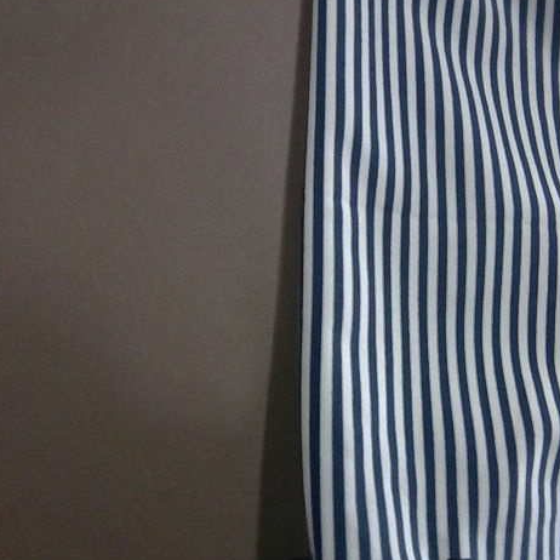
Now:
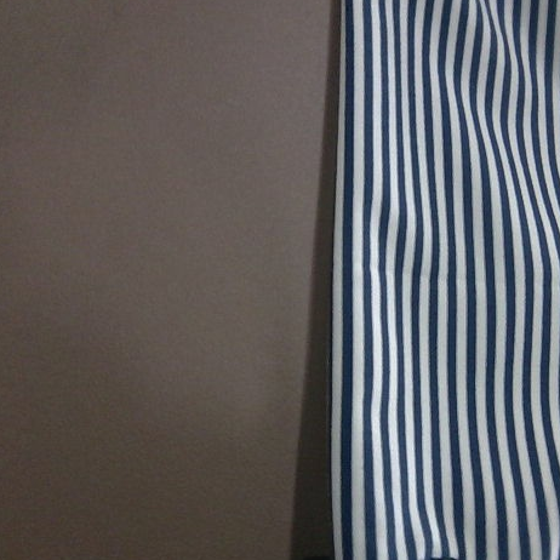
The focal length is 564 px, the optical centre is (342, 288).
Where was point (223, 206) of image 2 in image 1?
[197, 144]
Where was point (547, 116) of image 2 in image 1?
[523, 66]
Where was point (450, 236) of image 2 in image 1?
[423, 180]
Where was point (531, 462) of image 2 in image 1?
[500, 399]
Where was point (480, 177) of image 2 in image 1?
[454, 123]
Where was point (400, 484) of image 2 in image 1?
[371, 416]
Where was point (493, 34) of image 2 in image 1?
out of view
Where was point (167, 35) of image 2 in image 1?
out of view
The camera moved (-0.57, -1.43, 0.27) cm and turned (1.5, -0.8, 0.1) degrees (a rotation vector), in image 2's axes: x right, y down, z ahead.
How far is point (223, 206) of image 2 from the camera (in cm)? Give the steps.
In image 1: (197, 144)
Lens distortion: small
Without the rotation = (197, 144) rotated by (-1.5, 0.8, -0.1) degrees = (206, 160)
Shift in y = 160 − 206 = -46 px
Pixels from centre = 160 − 288 = -128 px
Depth = (focal length × move down − pixels from centre × move ahead) ÷ shift = (564 × (-1.43) − (-128) × 0.27) ÷ (-46) = (-806.52 − (-34.56)) ÷ (-46) = -771.96 ÷ (-46) = 16.8 cm
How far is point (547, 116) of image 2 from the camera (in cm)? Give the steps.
In image 1: (523, 66)
Lens distortion: small
Without the rotation = (523, 66) rotated by (-1.5, 0.8, -0.1) degrees = (530, 82)
Shift in y = 82 − 116 = -34 px
Pixels from centre = 82 − 288 = -206 px
Depth = (focal length × move down − pixels from centre × move ahead) ÷ shift = (564 × (-1.43) − (-206) × 0.27) ÷ (-34) = (-806.52 − (-55.62)) ÷ (-34) = -750.9 ÷ (-34) = 22.1 cm
